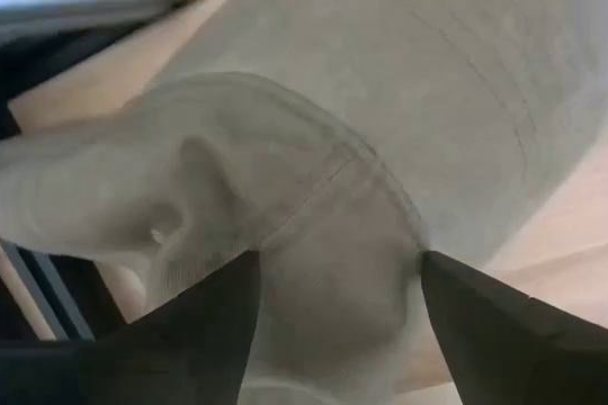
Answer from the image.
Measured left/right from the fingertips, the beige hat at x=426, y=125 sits 3 centimetres to the right.
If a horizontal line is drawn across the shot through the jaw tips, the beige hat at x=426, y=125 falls above it.
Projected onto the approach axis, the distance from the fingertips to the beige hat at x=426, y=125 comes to 3 centimetres.
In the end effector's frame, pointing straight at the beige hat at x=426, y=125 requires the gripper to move up.
